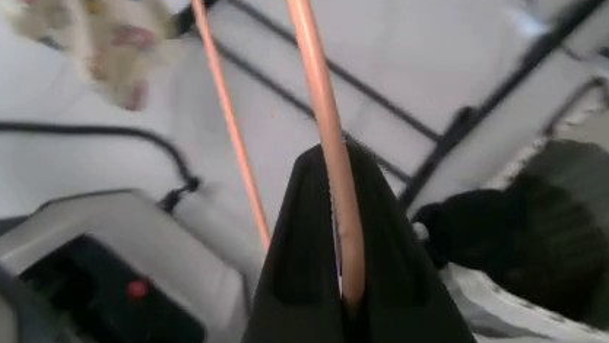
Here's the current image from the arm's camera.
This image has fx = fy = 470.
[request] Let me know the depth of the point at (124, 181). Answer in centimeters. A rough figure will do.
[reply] 105 centimeters.
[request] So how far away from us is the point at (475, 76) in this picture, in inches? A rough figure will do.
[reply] 50 inches or so.
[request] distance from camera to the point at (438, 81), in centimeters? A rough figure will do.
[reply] 125 centimeters.
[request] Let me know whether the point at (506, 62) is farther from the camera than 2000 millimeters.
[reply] no
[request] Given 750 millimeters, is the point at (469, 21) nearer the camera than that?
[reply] no
